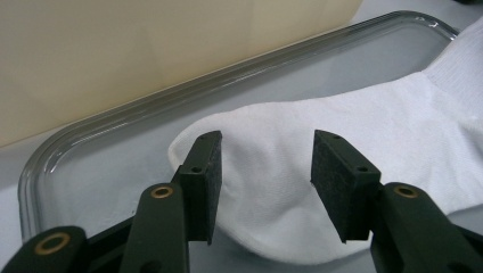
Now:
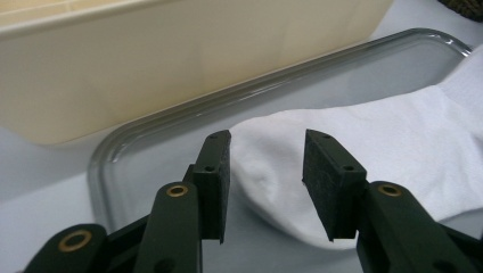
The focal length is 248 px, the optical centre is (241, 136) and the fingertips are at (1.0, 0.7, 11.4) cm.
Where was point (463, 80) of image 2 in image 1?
[449, 65]
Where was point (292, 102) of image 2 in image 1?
[263, 95]
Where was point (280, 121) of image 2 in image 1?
[245, 116]
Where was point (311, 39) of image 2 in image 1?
[284, 23]
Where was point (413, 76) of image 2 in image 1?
[397, 62]
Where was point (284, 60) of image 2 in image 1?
[253, 49]
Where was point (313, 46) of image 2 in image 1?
[287, 31]
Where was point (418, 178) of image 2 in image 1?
[402, 176]
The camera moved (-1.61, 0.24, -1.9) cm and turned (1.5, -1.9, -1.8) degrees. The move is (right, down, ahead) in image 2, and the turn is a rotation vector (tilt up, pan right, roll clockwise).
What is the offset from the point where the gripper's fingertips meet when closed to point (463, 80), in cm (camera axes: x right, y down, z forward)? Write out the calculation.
Same point in image 1: (449, 65)
Lens distortion: small
Without the rotation = (449, 65) rotated by (-1.5, 1.9, 1.8) degrees = (464, 77)
Disparity in y = 77 - 80 = -3 px, too small to triangulate
Depth ≈ 17.8 cm
Right of the camera = (x - centre x) * depth / focal length = (463 - 241) * 17.8 / 248 = 15.9 cm
Down from the camera = (y - centre y) * depth / focal length = (80 - 136) * 17.8 / 248 = -4.0 cm
Offset = (right, down, depth) - fingertips = (15.9, -4.0, 17.8) - (1.0, 0.7, 11.4) = (14.9, -4.7, 6.4) cm
Between the fingers? no
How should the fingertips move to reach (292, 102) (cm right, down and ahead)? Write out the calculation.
Same point in image 1: (263, 95)
Lens distortion: small
Without the rotation = (263, 95) rotated by (-1.5, 1.9, 1.8) degrees = (272, 102)
Disparity in x = 272 - 292 = -20 px
Pixels from centre = 272 - 241 = 31 px
Depth = (focal length * move right - pixels from centre * move ahead) / disparity = (248 * (-1.61) - 31 * (-1.9)) / (-20) = (-399.28 - (-58.9)) / (-20) = -340.38 / (-20) = 17.0 cm
Right of the camera = (x - centre x) * depth / focal length = (292 - 241) * 17.0 / 248 = 3.5 cm
Down from the camera = (y - centre y) * depth / focal length = (102 - 136) * 17.0 / 248 = -2.3 cm
Offset = (right, down, depth) - fingertips = (3.5, -2.3, 17.0) - (1.0, 0.7, 11.4) = (2.5, -3.0, 5.6) cm
Between the fingers? no
